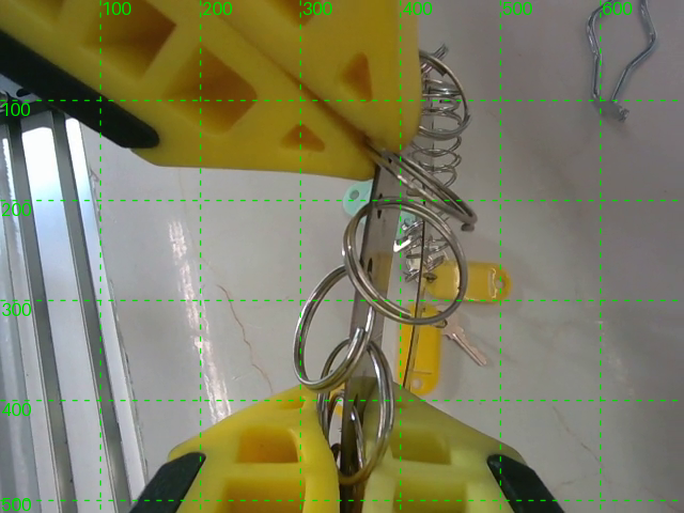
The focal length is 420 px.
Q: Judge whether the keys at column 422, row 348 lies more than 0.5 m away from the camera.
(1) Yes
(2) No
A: 2
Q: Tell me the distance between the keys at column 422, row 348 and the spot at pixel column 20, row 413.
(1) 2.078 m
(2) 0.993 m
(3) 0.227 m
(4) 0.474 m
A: 3
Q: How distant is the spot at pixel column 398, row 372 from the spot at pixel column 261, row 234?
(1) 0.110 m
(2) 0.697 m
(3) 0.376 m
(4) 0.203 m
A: 1
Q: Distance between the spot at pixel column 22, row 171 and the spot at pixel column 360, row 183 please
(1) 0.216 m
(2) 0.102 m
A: 1
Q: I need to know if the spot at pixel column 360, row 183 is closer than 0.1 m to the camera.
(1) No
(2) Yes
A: 1
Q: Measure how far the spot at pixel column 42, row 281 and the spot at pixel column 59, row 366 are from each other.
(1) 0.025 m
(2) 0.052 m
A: 2
